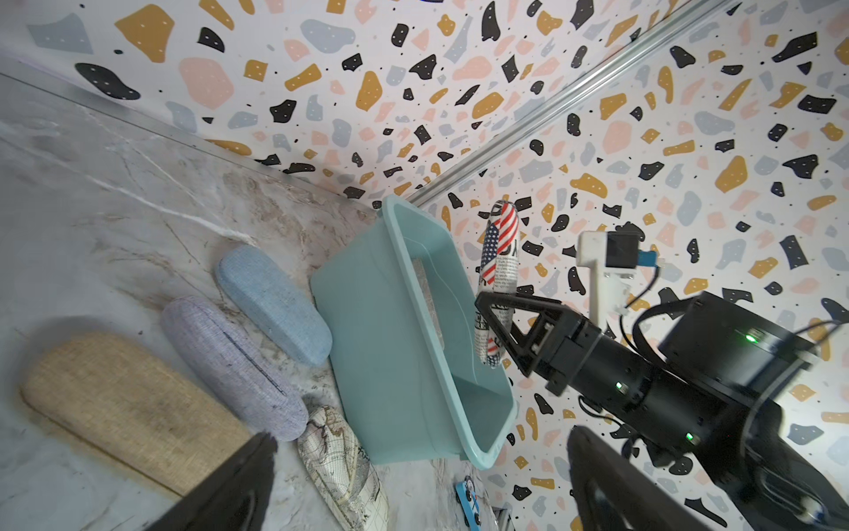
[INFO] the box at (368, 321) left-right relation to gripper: Left
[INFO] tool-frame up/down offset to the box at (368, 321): Down 13cm
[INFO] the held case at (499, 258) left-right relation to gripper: Right
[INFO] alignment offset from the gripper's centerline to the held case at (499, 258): Right 8cm / down 3cm
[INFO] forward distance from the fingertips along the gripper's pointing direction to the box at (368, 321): 25cm
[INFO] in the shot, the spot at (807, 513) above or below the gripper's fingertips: Below
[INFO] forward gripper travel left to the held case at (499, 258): 21cm
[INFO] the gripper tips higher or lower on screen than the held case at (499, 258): Lower
